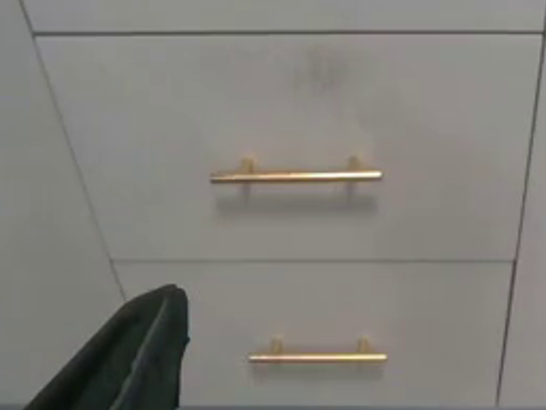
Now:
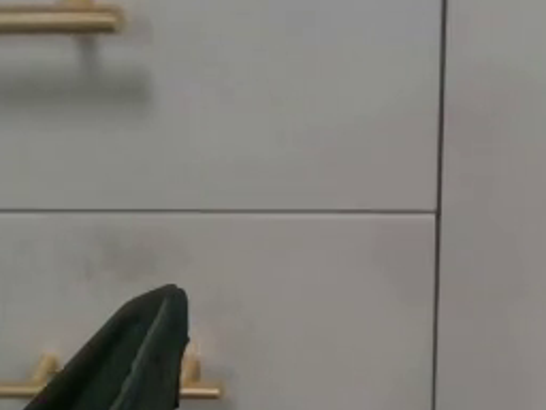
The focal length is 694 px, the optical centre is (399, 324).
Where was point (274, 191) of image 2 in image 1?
[438, 14]
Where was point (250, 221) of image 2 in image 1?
[418, 38]
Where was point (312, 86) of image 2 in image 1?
out of view
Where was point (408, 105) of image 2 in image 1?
out of view
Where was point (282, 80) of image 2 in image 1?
out of view
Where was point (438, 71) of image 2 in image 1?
out of view
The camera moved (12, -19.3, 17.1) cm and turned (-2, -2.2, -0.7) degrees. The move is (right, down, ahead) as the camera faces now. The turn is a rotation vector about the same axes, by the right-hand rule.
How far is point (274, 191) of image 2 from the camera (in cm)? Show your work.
In image 1: (438, 14)
Lens distortion: small
With the camera's turn undone = (438, 14) rotated by (2, 2.2, 0.7) degrees = (470, -16)
Disparity in y = -16 − 191 = -207 px
Pixels from centre = -16 − 324 = -340 px
Depth = (focal length × move down − pixels from centre × move ahead) ÷ disparity = (694 × (-19.3) − (-340) × 17.1) ÷ (-207) = (-13394.2 − (-5814)) ÷ (-207) = -7580.2 ÷ (-207) = 36.6 cm
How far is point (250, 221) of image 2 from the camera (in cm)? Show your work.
In image 1: (418, 38)
Lens distortion: small
With the camera's turn undone = (418, 38) rotated by (2, 2.2, 0.7) degrees = (449, 9)
Disparity in y = 9 − 221 = -212 px
Pixels from centre = 9 − 324 = -315 px
Depth = (focal length × move down − pixels from centre × move ahead) ÷ disparity = (694 × (-19.3) − (-315) × 17.1) ÷ (-212) = (-13394.2 − (-5386.5)) ÷ (-212) = -8007.7 ÷ (-212) = 37.8 cm
